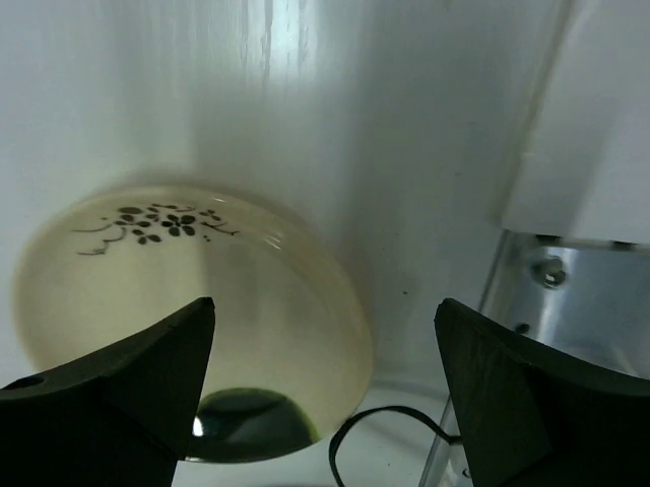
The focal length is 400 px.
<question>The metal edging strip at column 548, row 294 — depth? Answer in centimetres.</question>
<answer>About 14.8 cm.</answer>
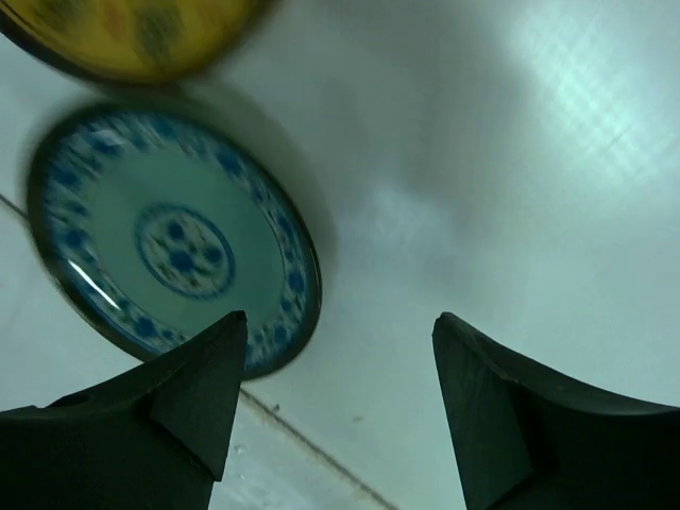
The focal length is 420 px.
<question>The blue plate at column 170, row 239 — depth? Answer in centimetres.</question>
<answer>About 20.3 cm.</answer>
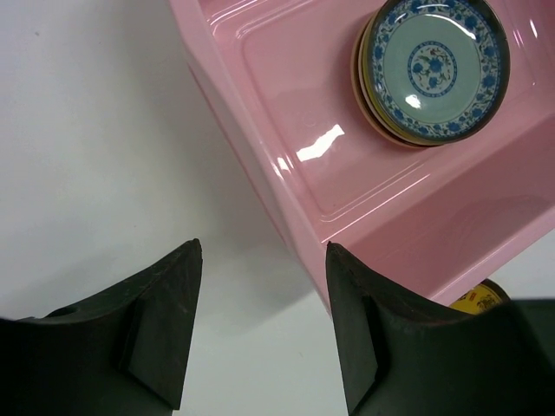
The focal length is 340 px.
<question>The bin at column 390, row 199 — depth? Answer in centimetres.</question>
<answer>About 36.0 cm.</answer>
